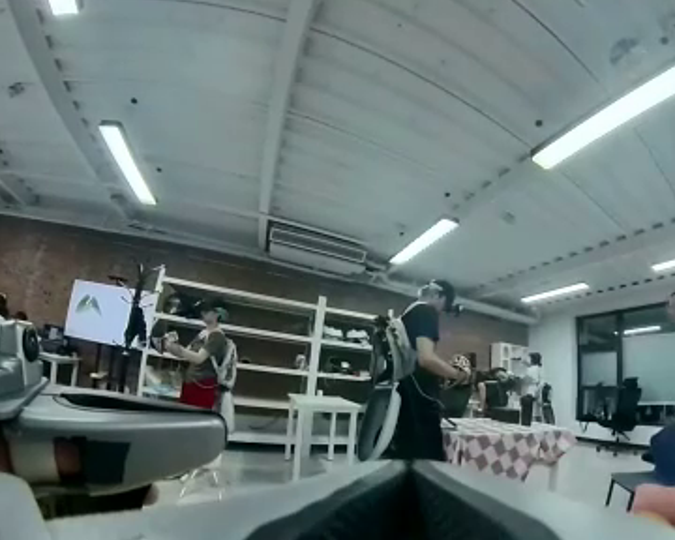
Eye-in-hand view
d(point [353, 319], point [210, 158]) (cm) = 259
more remote of point [394, 158] and point [353, 319] = point [353, 319]
point [210, 158] observed depth (cm) = 272
range to point [404, 357] (cm) = 141
point [617, 467] z distance from camera (cm) = 177
point [640, 389] depth from viewpoint (cm) = 243
